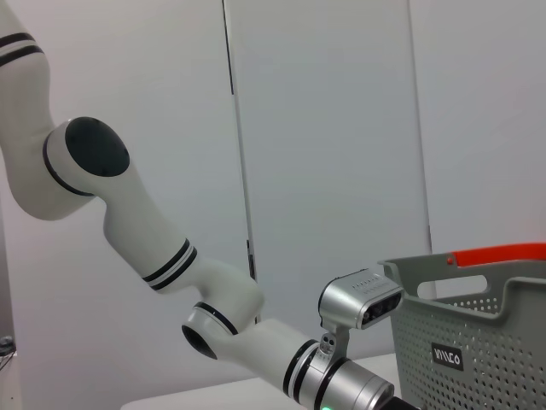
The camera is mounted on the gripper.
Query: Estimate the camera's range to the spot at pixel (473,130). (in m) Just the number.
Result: 0.854
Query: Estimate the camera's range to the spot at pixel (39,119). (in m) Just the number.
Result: 0.456
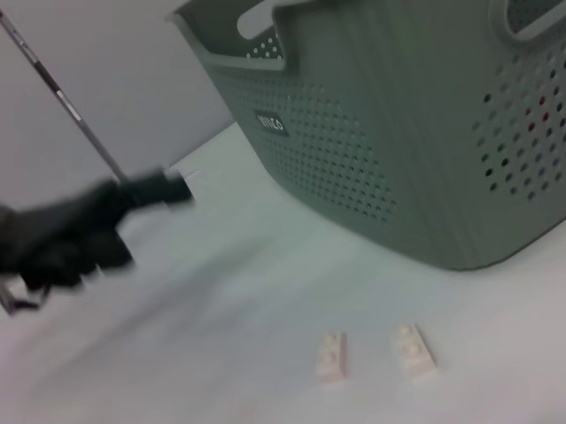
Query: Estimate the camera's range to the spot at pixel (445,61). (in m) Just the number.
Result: 0.258
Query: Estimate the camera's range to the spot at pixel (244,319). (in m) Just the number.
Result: 0.416
